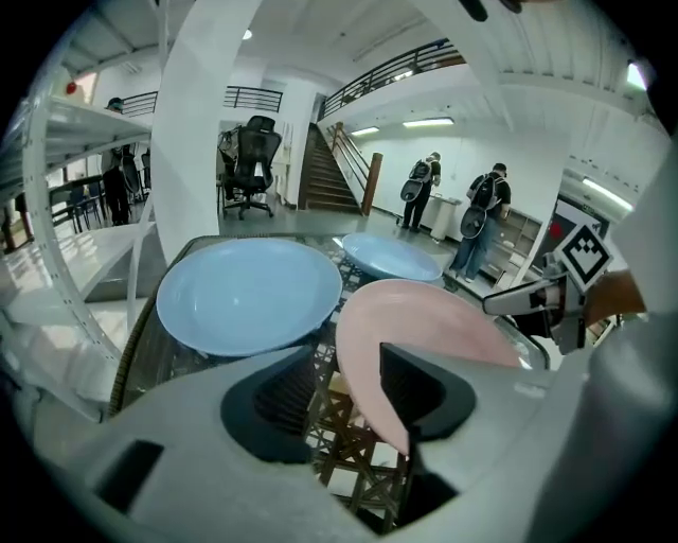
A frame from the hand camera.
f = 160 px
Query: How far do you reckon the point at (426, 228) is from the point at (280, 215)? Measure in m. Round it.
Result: 2.8
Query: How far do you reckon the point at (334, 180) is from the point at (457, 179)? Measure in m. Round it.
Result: 2.5
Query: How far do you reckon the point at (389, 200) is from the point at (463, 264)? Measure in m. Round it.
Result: 2.4
